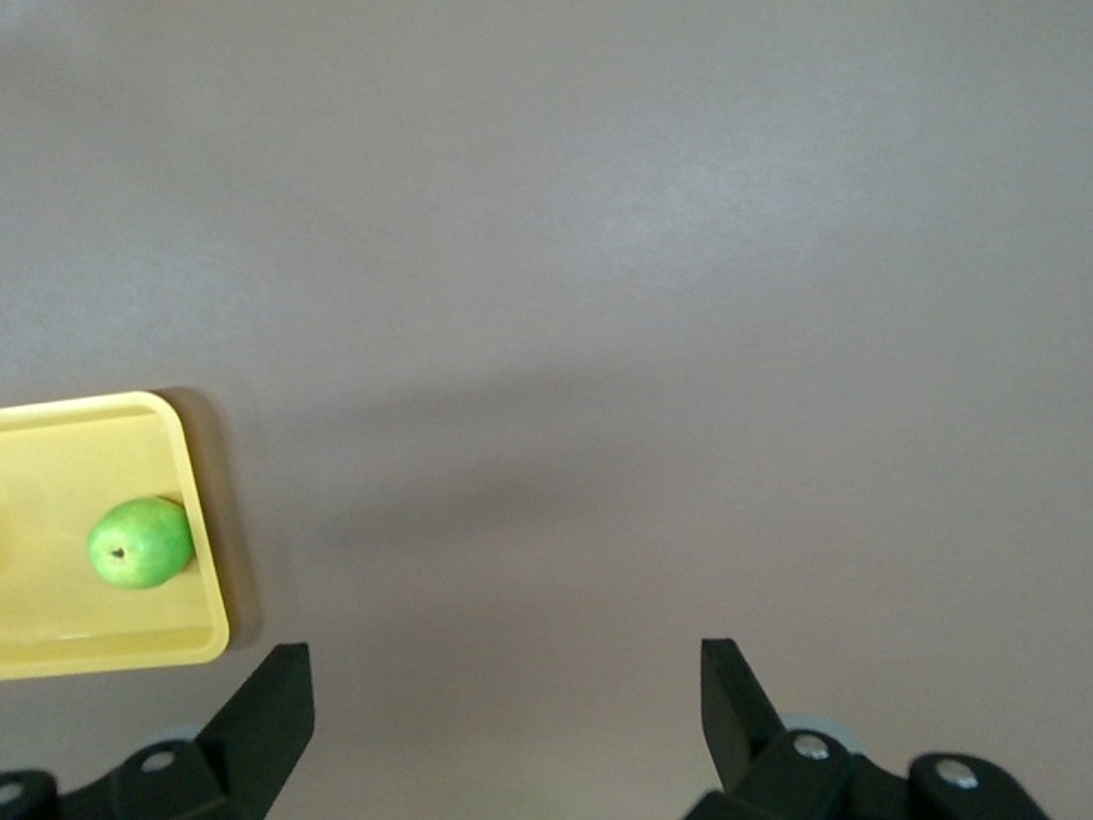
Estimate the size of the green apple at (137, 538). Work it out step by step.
True size ≈ 7.8 cm
Edges: (128, 501), (150, 587)
Apparent size = √((150 − 128)² + (587 − 501)²) = 89 px
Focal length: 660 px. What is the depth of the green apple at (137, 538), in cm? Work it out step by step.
Distance = focal length × true size ÷ apparent size = 660 × 7.8 ÷ 89 = 57.8 cm
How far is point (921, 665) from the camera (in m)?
0.598
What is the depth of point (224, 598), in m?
0.642
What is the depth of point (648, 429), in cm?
57.5
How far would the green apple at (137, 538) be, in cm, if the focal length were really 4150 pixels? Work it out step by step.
Distance = focal length × true size ÷ apparent size = 4150 × 7.8 ÷ 89 = 363.7 cm
